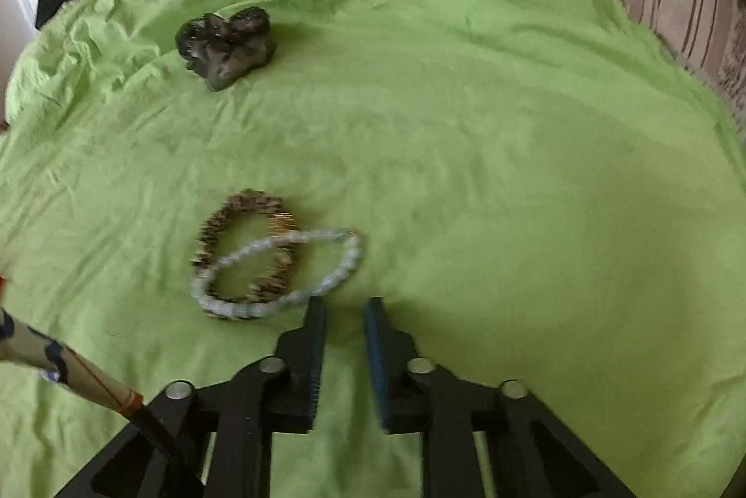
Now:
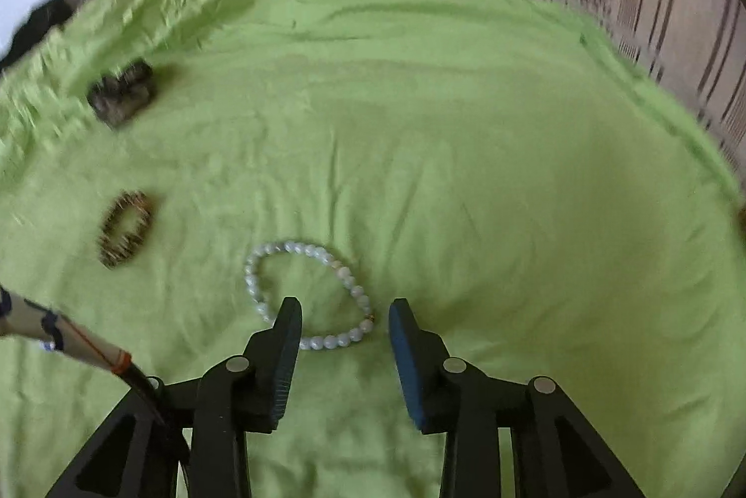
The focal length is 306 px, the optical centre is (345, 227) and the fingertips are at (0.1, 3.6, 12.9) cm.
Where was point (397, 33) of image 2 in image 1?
[590, 74]
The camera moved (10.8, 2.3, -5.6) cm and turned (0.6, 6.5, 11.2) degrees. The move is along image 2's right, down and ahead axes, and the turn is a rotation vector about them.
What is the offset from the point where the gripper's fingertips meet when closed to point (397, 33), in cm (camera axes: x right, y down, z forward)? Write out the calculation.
Same point in image 1: (590, 74)
Lens distortion: too large to triangulate
Depth ≈ 25.2 cm
Right of the camera ≈ 5.1 cm
Down from the camera ≈ -18.8 cm
Offset = (right, down, depth) - fingertips = (5.1, -18.8, 25.2) - (0.1, 3.6, 12.9) = (5.0, -22.4, 12.3) cm
Would the fingertips close on that exact spot? no
